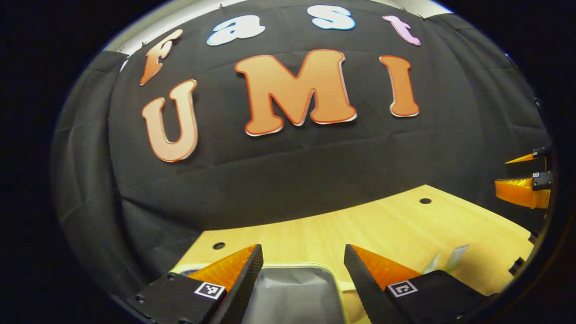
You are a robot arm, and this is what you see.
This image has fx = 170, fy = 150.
> how far away is point (427, 85) from the camera in this shot
Report lengths in mm.
500mm.
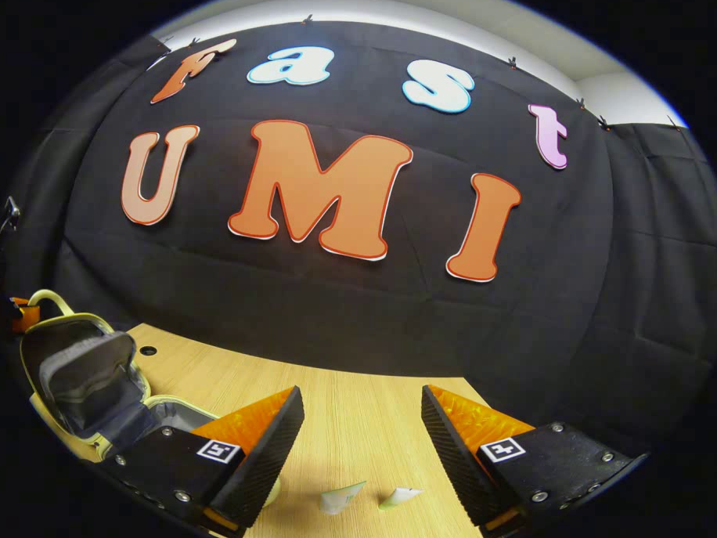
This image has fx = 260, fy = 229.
> how far away is point (380, 157) from the camera in this shot
Report lengths in mm.
504mm.
